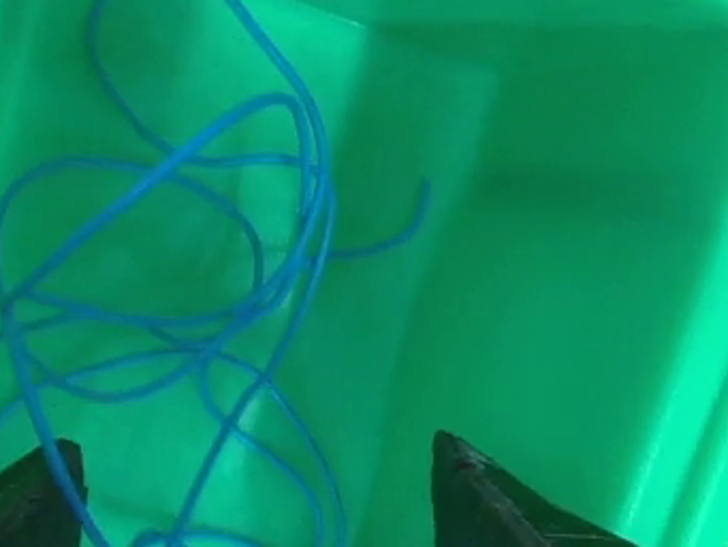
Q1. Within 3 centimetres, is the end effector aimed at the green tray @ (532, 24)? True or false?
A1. false

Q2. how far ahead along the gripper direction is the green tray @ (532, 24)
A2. 0.051 metres.

